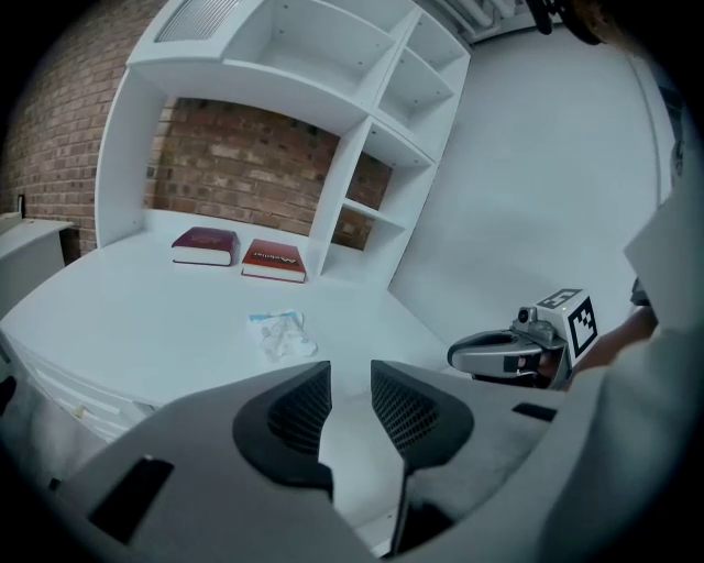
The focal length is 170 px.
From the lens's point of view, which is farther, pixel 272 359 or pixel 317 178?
pixel 317 178

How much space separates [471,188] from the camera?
666 mm

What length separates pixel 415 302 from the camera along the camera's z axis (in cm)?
92.0

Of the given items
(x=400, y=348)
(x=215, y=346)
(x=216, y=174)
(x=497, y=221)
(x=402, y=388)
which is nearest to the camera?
(x=402, y=388)

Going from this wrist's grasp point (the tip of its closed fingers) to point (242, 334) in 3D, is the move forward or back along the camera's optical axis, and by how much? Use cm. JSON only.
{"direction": "forward", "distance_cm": 12.4}

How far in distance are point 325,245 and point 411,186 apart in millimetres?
407

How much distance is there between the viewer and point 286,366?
8.50 inches

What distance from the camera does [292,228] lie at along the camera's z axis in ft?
2.268

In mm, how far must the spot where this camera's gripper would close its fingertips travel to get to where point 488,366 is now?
144

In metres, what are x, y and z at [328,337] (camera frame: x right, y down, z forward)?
(-0.044, 0.106, 0.303)

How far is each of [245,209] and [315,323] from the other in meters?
0.575

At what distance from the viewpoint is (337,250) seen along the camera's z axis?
733 mm

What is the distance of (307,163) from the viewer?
1.926 feet

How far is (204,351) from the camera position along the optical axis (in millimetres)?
178

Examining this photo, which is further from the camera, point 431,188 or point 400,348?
point 431,188

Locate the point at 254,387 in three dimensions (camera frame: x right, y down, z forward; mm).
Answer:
(-49, 54, 69)

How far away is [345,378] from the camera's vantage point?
0.231 metres

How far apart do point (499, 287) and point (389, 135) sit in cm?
69.4

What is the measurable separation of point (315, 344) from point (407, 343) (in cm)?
22.7

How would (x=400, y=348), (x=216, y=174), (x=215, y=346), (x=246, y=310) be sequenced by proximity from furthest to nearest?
(x=216, y=174)
(x=400, y=348)
(x=246, y=310)
(x=215, y=346)

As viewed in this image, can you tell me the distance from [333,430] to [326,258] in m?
0.599

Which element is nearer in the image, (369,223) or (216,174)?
(216,174)

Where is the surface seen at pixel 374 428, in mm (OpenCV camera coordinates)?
(29, 187, 169)

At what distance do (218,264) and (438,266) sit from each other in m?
0.922

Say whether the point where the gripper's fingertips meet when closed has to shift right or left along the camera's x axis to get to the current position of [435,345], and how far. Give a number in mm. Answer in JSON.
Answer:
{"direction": "right", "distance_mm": 209}

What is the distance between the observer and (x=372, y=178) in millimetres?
718

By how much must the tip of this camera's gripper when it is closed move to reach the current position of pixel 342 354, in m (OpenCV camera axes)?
(-0.024, 0.075, 0.165)
